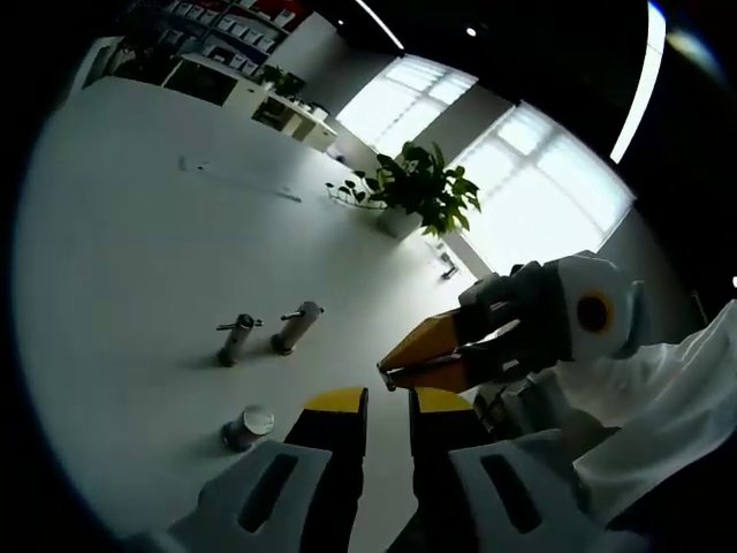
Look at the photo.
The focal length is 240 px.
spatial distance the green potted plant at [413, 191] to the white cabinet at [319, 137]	275.1cm
